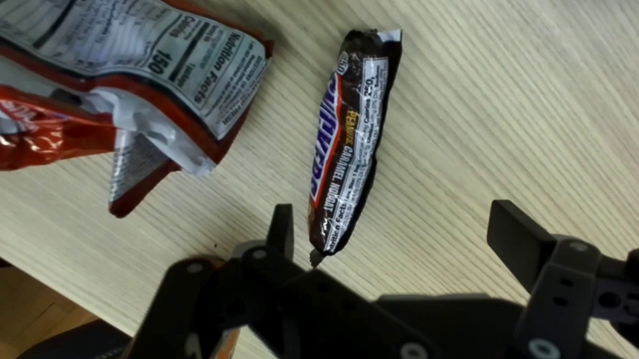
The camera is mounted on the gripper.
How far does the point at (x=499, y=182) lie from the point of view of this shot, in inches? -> Roughly 9.0 in from the viewpoint.
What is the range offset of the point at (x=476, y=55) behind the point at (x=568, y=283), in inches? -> The point at (x=476, y=55) is 4.3 in farther back.
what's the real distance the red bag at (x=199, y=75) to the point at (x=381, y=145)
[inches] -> The distance is about 4.4 in.
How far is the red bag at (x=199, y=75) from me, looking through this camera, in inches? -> 6.0 in or so.
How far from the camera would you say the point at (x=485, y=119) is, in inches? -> Around 8.4 in.
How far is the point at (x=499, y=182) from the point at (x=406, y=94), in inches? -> I'd say 3.3 in.
